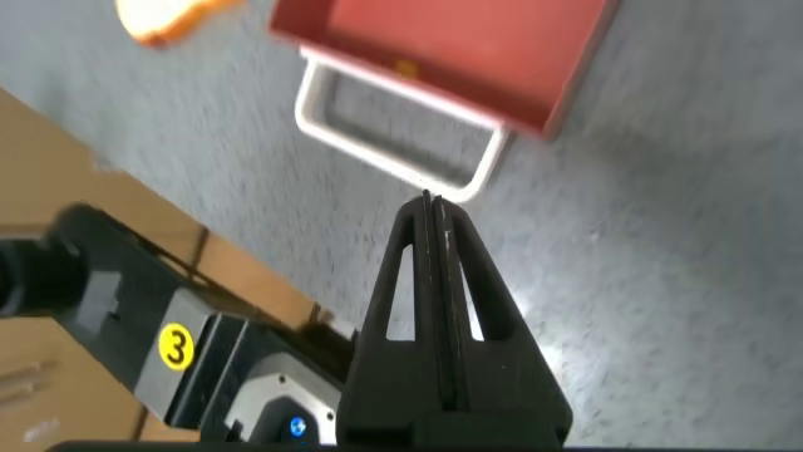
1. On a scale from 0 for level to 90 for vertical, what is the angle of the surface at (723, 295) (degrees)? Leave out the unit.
0
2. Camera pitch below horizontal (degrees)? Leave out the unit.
67
